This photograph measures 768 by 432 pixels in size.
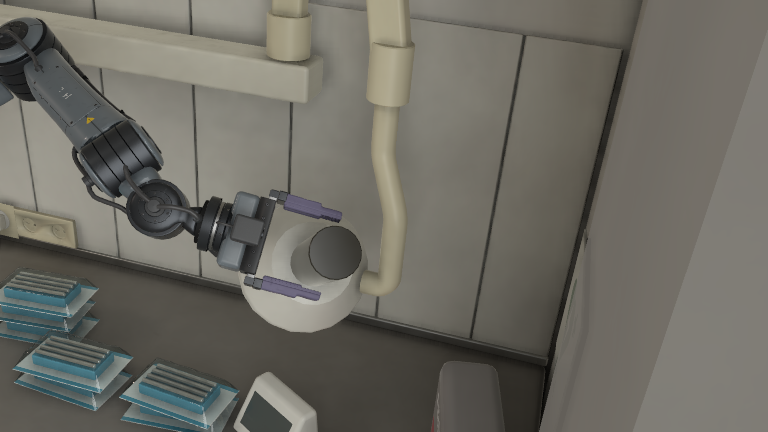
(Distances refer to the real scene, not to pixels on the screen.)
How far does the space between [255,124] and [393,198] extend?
1.507ft

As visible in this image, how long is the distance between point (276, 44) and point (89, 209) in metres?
0.67

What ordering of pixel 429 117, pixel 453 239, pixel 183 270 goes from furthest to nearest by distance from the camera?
pixel 183 270, pixel 453 239, pixel 429 117

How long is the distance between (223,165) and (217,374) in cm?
40.3

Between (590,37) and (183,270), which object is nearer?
(590,37)

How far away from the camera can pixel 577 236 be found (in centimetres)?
129.1

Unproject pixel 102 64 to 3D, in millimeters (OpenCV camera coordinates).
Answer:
(-491, -264, 1251)

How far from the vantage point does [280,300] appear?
1.02 m

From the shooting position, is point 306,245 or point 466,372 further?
point 466,372

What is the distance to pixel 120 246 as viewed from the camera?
5.189 ft

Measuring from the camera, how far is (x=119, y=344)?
1.37 m

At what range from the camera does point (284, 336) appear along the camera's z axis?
1.44 metres

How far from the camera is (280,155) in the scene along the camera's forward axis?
137.4 centimetres

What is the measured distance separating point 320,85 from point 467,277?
46.2 cm

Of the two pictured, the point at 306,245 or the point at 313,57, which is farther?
the point at 313,57

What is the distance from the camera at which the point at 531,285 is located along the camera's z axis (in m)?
1.35

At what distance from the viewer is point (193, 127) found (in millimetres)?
1399

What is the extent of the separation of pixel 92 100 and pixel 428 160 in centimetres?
59.3

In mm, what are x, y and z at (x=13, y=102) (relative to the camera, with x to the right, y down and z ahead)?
(-767, -235, 1486)

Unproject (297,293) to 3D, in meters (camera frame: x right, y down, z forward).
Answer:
(-0.107, 0.096, 0.891)

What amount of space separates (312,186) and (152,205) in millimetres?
559

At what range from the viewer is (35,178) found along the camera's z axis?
5.119ft

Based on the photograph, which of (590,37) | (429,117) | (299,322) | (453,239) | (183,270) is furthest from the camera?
(183,270)
